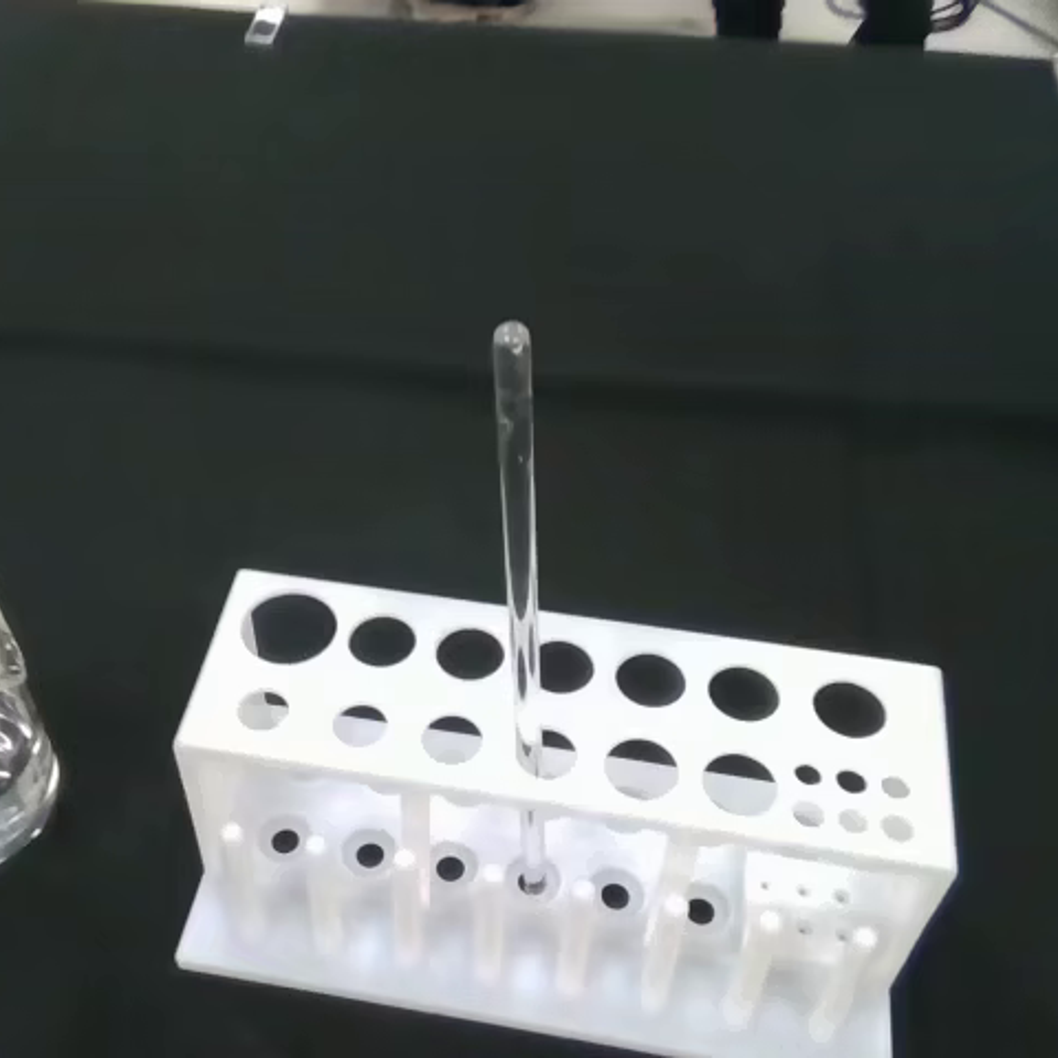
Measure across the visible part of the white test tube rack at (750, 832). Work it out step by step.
True span ≈ 22.6 cm
Edges: (181, 774), (951, 881)
Span in pixels = √((951 − 181)² + (881 − 774)²) = 777 px
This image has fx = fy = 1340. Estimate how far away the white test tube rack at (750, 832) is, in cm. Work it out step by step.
Distance = focal length × true span / span in pixels = 1340 × 22.6 / 777 = 39.0 cm
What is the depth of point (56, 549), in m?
0.574
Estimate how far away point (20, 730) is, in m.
0.455
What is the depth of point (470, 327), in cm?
67.1
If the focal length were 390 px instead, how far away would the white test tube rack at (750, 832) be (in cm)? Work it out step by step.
Distance = focal length × true span / span in pixels = 390 × 22.6 / 777 = 11.3 cm
